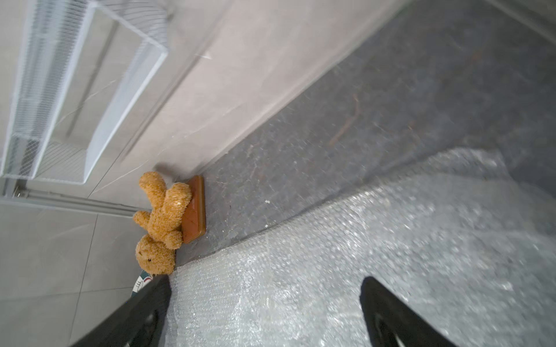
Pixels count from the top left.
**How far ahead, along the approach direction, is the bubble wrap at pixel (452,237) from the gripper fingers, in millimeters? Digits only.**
131

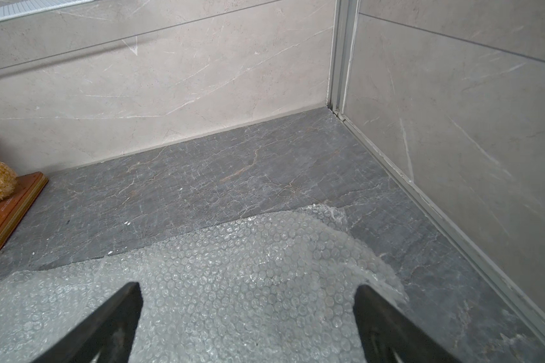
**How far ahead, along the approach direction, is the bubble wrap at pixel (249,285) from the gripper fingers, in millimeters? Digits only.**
127

